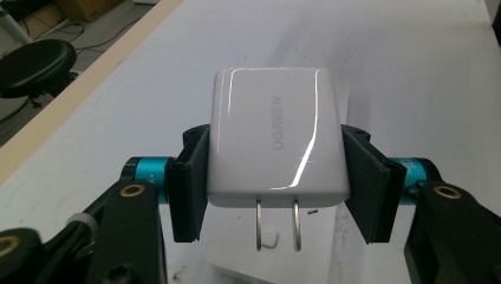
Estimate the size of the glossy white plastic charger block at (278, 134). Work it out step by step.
Real size ~ 5.7 cm
Edge pixels: (278, 69), (278, 207)
Size in the image = 207 - 69 = 138 px
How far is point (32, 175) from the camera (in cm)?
28.3
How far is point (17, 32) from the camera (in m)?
1.508
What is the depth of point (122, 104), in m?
0.338
